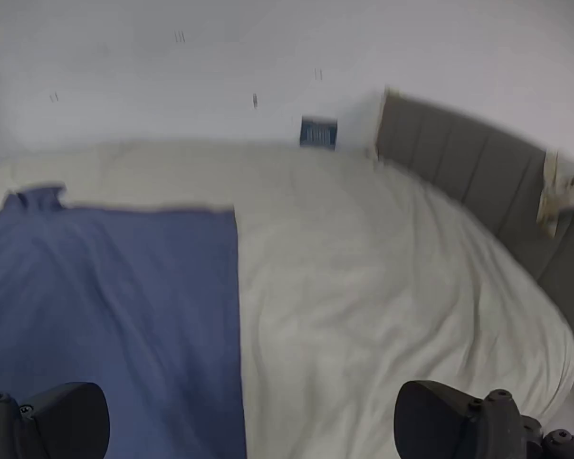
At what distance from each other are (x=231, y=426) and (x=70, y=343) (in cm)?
22.3

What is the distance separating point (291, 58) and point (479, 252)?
3.410 ft

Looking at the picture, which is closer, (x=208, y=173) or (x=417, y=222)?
(x=417, y=222)

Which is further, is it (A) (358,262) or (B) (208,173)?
(B) (208,173)

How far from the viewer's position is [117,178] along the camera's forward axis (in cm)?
64.9

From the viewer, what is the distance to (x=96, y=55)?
84.0 cm

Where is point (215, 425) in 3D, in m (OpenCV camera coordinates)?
(-0.066, 0.193, 0.212)

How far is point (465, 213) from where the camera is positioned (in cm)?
66.2

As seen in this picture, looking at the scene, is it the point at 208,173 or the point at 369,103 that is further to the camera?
the point at 369,103

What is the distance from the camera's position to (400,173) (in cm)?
95.4

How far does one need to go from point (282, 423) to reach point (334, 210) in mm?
490

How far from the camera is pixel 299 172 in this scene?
837 millimetres

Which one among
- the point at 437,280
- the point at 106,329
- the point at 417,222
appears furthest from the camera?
the point at 417,222

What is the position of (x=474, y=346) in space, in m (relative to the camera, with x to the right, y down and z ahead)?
(0.300, 0.171, 0.332)

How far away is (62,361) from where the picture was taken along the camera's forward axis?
21.5 cm

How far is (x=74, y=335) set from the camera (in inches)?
9.78

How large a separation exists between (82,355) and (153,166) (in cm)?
64.7

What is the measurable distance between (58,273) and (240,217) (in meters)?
0.361

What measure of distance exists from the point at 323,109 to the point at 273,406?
4.023 feet

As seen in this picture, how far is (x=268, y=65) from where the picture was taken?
105.1 centimetres

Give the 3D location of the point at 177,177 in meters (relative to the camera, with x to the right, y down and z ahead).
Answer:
(-0.294, -0.148, 0.690)

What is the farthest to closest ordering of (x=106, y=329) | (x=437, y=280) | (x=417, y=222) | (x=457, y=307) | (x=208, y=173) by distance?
1. (x=208, y=173)
2. (x=417, y=222)
3. (x=437, y=280)
4. (x=457, y=307)
5. (x=106, y=329)

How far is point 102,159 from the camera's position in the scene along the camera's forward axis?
77.8 centimetres
